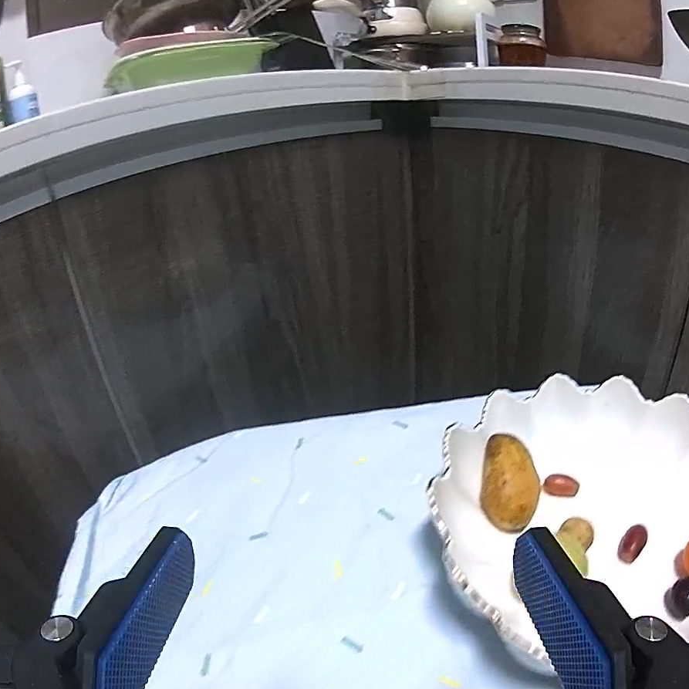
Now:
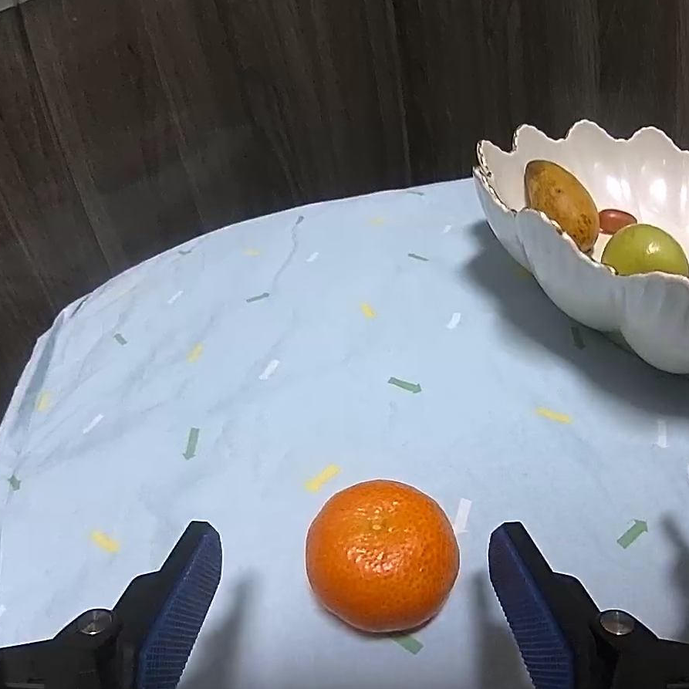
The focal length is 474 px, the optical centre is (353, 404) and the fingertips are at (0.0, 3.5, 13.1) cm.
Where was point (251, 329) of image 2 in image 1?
[250, 569]
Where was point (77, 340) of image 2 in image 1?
[113, 540]
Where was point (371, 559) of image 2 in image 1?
out of view
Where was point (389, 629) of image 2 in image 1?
out of view
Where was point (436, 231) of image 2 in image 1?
[407, 480]
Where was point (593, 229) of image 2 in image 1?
[529, 512]
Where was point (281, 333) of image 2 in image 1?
[272, 579]
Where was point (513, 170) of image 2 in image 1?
[475, 445]
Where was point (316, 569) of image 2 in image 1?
out of view
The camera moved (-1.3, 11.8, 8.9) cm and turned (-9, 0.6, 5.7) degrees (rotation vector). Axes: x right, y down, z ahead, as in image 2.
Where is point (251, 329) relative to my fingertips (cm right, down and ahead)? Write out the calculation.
Match in image 1: (250, 569)
Lens distortion: too large to triangulate
Depth ≈ 25.4 cm
Right of the camera ≈ -5.6 cm
Down from the camera ≈ -4.1 cm
Offset = (right, down, depth) − fingertips = (-5.6, -4.1, 25.4) − (0.0, 3.5, 13.1) = (-5.6, -7.6, 12.3) cm
Between the fingers? no
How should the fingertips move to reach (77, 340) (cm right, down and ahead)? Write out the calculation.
Match in image 1: (113, 540)
Lens distortion: too large to triangulate
Depth ≈ 27.2 cm
Right of the camera ≈ -18.1 cm
Down from the camera ≈ -4.2 cm
Offset = (right, down, depth) − fingertips = (-18.1, -4.2, 27.2) − (0.0, 3.5, 13.1) = (-18.1, -7.7, 14.1) cm
Between the fingers? no
